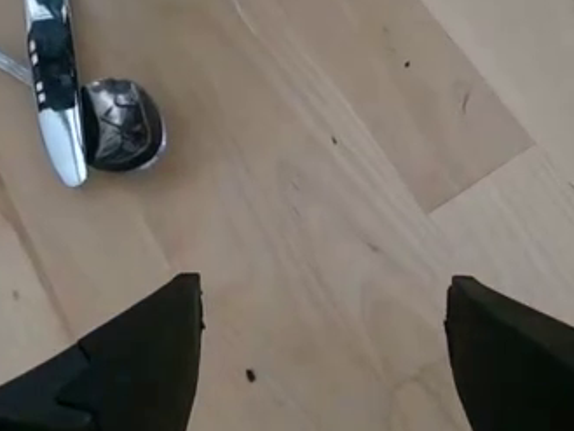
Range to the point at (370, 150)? Roughly 0.218 metres from the viewpoint.
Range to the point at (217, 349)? Roughly 0.211 metres from the viewpoint.
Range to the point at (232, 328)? Roughly 0.212 metres from the viewpoint.
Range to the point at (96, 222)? Roughly 0.229 metres from the viewpoint.
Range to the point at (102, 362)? Roughly 0.068 metres from the viewpoint.
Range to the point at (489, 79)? Roughly 0.216 metres from the viewpoint.
